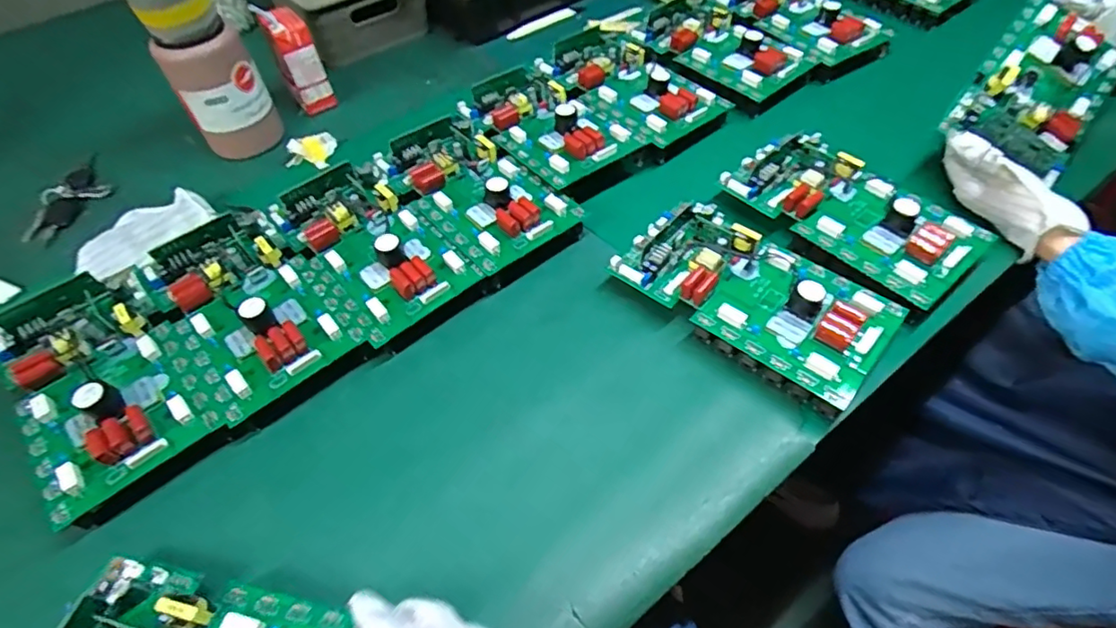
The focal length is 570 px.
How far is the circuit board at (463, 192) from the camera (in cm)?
59.2
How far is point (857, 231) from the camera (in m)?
0.529
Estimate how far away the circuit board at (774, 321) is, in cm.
49.8
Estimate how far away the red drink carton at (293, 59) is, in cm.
71.1
